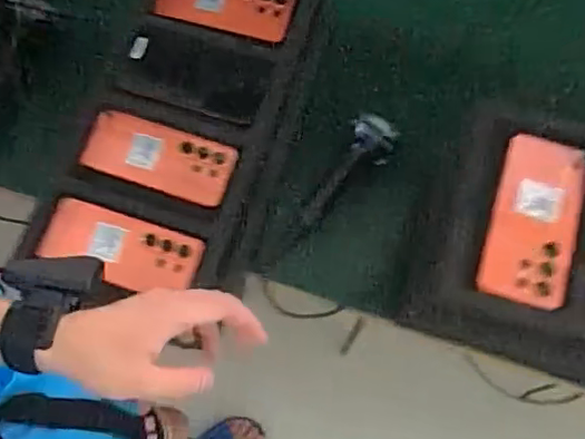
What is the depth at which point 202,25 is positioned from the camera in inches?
33.41

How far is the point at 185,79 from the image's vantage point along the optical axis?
2.700 ft

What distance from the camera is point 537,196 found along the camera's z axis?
2.242 ft

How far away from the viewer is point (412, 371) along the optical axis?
1575 millimetres

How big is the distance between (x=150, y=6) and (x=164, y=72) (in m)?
0.108

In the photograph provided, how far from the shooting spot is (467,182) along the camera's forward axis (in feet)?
2.734

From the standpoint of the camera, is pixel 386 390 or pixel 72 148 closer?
pixel 72 148

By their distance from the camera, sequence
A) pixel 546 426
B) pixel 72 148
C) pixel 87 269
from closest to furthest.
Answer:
pixel 87 269
pixel 72 148
pixel 546 426

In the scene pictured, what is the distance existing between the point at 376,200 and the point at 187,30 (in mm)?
327

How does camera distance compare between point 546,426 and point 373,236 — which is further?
point 546,426

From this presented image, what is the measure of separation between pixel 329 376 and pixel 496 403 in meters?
0.386

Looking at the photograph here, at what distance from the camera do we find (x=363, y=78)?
843mm

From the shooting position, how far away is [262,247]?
0.812 meters

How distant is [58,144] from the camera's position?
78.8 centimetres

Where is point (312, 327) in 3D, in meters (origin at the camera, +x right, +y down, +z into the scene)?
(0.049, 0.267, 1.621)

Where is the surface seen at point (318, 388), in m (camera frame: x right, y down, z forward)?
(0.062, 0.409, 1.586)

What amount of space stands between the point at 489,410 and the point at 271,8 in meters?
1.087

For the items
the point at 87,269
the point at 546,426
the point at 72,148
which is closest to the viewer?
the point at 87,269

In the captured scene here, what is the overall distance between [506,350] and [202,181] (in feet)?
1.346

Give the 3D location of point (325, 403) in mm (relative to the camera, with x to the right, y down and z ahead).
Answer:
(80, 443, 1573)

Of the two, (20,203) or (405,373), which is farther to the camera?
(405,373)

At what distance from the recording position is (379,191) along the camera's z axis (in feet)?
2.725

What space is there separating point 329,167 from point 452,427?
93.9 cm
